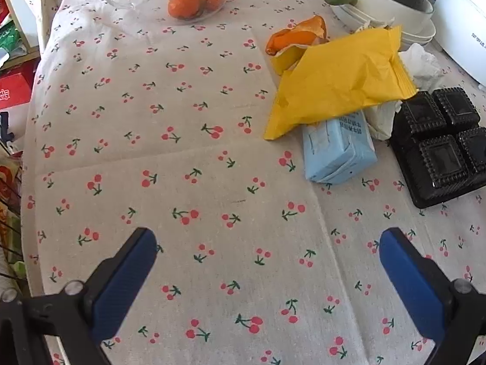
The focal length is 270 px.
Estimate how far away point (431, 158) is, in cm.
19.5
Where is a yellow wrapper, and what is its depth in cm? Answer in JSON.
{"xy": [343, 82], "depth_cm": 16.2}
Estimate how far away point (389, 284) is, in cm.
17.4
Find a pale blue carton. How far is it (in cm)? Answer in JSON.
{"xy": [336, 152], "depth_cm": 17.0}
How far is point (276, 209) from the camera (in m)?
0.19
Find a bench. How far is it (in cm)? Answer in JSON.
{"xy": [174, 152], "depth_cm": 20.0}
